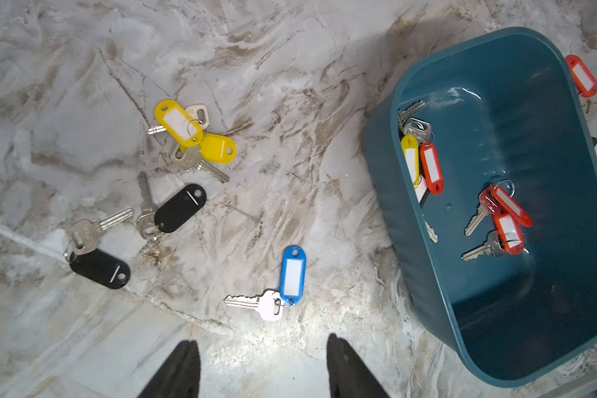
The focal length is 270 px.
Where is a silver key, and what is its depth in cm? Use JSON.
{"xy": [267, 303], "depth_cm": 24.2}
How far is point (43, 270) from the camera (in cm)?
21.6
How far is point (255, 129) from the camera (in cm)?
24.2
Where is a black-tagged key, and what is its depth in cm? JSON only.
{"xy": [177, 210], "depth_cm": 22.7}
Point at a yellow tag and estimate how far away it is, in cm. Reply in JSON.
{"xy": [183, 126], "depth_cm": 22.4}
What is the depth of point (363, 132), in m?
0.255
